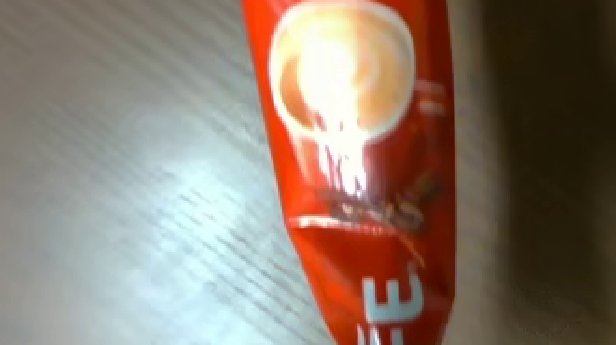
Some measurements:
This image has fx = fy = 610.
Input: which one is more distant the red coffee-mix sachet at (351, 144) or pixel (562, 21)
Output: Pixel (562, 21).
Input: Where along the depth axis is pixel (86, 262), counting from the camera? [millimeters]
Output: 163 mm.
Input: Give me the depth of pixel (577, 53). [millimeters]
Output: 123 mm.
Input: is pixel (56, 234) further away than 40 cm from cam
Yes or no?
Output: No.
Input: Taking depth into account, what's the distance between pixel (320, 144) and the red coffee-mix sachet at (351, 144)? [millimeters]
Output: 4 mm.
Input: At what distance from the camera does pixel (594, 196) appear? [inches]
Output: 5.0 in.
